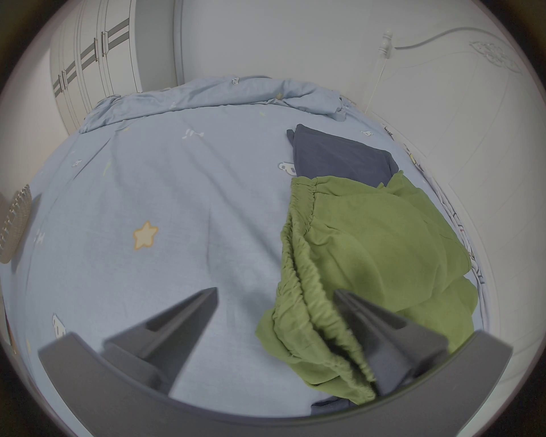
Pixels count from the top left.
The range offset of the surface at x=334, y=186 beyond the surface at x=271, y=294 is 5.9cm.
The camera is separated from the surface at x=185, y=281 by 11.7cm.
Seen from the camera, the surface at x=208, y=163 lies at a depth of 21.3cm.
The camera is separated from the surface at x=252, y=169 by 21.5cm.
